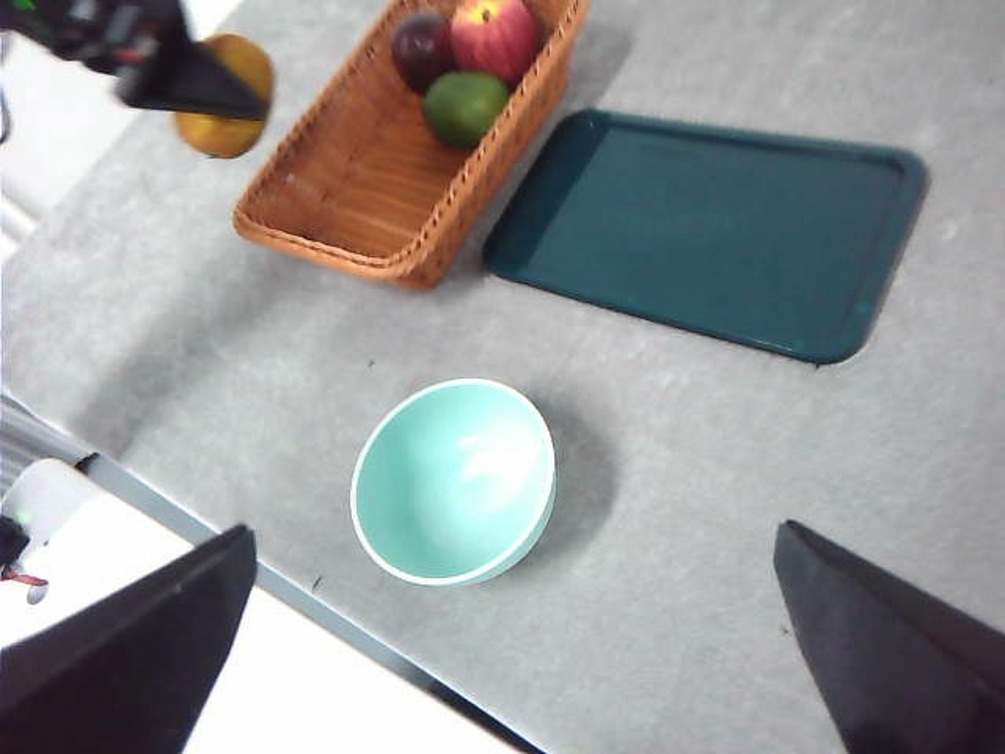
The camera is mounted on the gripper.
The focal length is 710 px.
### To place the bowl seen at (451, 494) at the dark teal tray seen at (756, 239), which direction across the image would it travel, left or right?
right

### In this photo, with respect to the dark teal tray seen at (756, 239), does the red apple seen at (493, 32) appear left or right?
left

### The direction from the red apple seen at (493, 32) to the bowl seen at (451, 494) in the image: down or up?
down

### If you use the wicker basket seen at (361, 195) as a reference, is the dark teal tray seen at (756, 239) on the left or the right in the photo?
right

